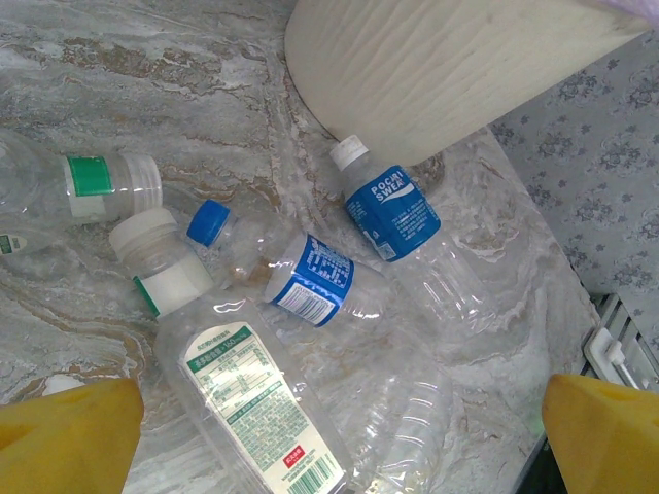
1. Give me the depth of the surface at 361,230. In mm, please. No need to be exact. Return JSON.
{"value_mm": 369}
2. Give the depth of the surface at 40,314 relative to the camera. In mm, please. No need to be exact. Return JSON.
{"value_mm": 233}
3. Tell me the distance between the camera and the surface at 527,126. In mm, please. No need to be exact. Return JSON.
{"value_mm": 628}
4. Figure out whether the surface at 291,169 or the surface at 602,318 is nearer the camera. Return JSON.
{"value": "surface at 291,169"}
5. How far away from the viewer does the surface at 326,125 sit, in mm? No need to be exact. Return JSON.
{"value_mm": 395}
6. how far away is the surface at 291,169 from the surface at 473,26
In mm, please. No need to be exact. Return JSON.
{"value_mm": 181}
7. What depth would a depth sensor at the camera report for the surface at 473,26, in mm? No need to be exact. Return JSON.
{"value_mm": 263}
